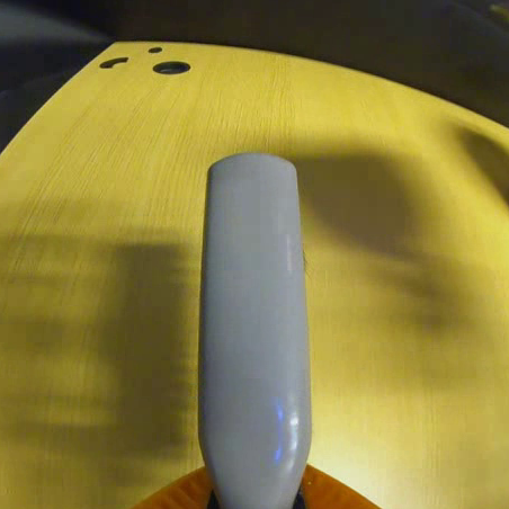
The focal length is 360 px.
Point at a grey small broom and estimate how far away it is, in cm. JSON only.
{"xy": [255, 320], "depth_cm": 10.9}
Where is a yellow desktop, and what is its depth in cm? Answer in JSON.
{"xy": [69, 230], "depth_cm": 26.5}
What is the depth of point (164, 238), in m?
0.276
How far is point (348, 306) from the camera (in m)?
0.276
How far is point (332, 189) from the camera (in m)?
0.334
